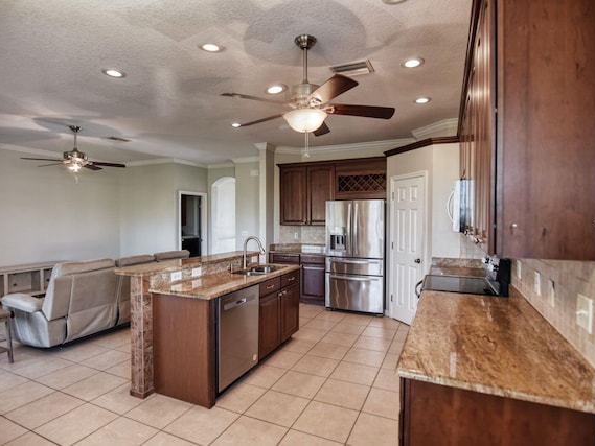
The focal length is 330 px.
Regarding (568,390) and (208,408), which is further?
(208,408)

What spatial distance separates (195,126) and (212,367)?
343 cm

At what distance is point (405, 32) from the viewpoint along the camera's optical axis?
2305mm

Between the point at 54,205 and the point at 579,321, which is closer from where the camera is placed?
the point at 579,321

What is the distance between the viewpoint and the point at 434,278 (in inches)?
124

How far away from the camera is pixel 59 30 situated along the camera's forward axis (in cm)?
232

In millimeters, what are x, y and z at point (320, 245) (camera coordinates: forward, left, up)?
(5943, -416, -414)

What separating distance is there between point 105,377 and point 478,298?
10.9ft

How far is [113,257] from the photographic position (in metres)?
7.85

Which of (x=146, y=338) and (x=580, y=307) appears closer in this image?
(x=580, y=307)

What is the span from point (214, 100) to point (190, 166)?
4.45m

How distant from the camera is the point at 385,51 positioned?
2.57 meters

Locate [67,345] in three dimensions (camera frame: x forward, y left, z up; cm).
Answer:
(384, 266, -142)

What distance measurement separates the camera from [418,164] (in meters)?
4.39

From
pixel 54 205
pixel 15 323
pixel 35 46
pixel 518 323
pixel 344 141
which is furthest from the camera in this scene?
pixel 54 205

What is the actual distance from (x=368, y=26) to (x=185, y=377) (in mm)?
2945

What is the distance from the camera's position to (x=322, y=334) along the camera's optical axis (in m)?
4.24

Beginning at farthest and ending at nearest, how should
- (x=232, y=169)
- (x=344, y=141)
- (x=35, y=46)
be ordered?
1. (x=232, y=169)
2. (x=344, y=141)
3. (x=35, y=46)

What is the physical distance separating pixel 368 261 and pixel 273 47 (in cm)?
340

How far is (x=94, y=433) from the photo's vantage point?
7.48 ft

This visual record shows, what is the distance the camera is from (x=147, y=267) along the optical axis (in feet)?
9.63

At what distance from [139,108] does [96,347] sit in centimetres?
283

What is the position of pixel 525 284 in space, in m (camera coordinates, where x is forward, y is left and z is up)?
(2.01, -1.39, -0.38)
